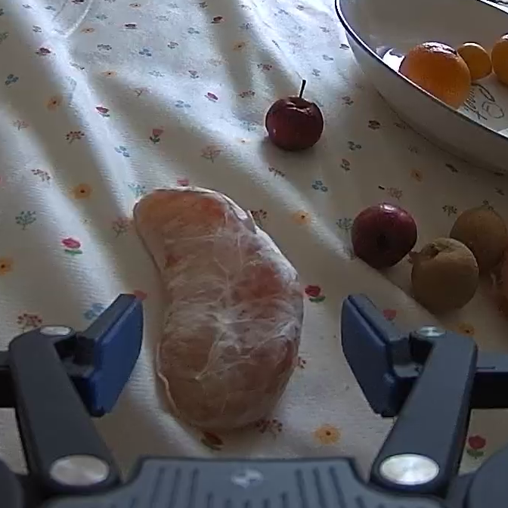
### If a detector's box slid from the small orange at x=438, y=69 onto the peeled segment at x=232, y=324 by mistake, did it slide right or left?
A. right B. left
B.

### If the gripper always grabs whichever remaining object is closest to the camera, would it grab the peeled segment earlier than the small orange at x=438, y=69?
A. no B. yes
B.

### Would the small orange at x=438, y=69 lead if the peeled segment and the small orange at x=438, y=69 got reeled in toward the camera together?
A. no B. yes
A.

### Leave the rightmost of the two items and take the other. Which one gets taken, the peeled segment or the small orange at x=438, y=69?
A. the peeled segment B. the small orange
A.

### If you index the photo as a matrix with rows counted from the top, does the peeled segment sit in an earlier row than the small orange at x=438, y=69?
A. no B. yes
A.

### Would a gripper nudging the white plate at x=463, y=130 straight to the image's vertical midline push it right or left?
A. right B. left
B.

